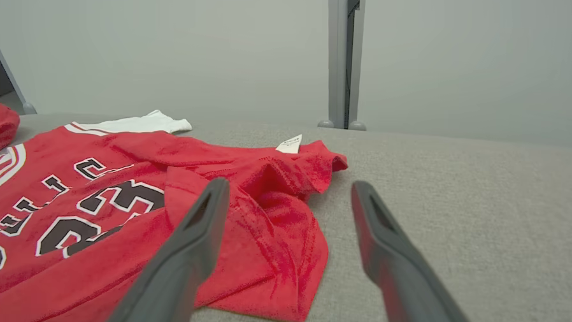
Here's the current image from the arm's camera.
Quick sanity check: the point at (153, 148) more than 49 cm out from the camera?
No
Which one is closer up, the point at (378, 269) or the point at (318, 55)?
The point at (378, 269)
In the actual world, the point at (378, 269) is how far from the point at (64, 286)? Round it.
19 cm
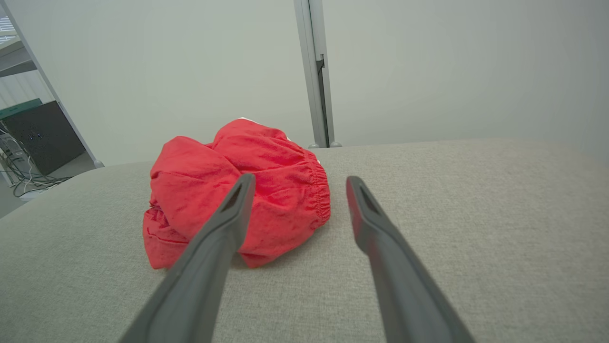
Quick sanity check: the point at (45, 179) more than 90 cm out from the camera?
Yes
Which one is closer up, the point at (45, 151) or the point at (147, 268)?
The point at (147, 268)
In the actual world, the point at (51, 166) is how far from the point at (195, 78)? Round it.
176 cm
